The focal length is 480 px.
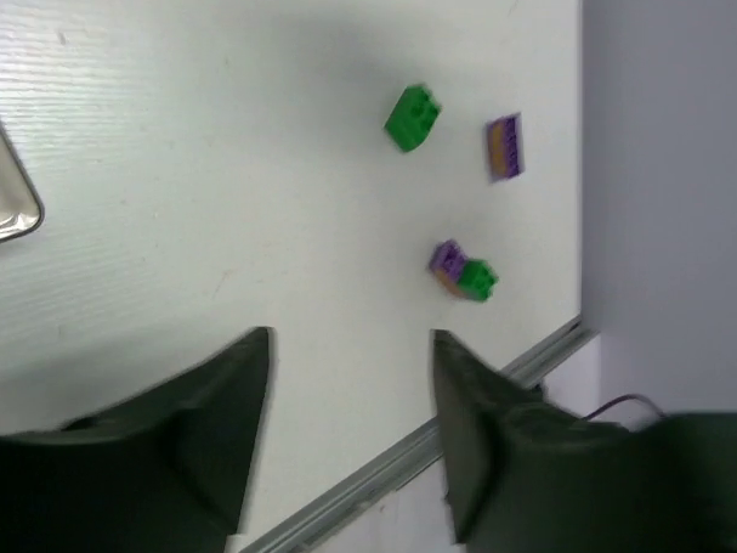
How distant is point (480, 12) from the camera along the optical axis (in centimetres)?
47.5

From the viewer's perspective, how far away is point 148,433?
0.226 ft

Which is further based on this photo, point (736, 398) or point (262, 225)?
point (736, 398)

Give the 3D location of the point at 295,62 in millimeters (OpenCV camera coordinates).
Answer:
(-51, -151, 337)

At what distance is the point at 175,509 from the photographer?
0.077 meters

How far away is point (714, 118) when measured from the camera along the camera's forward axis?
0.598 meters

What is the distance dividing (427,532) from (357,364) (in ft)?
0.786

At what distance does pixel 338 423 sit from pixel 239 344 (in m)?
0.302

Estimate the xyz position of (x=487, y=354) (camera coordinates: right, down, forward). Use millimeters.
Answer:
(140, 92, 560)

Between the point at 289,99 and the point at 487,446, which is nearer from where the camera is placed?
the point at 487,446

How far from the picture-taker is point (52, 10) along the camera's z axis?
23.8 cm

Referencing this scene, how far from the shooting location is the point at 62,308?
0.255 m

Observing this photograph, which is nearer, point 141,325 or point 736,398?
point 141,325

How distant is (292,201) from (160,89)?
0.364 ft

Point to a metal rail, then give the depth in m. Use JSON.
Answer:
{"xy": [389, 469], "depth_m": 0.464}

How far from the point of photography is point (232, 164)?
0.313 meters

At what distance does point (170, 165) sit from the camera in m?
0.286

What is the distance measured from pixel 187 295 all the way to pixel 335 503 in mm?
238
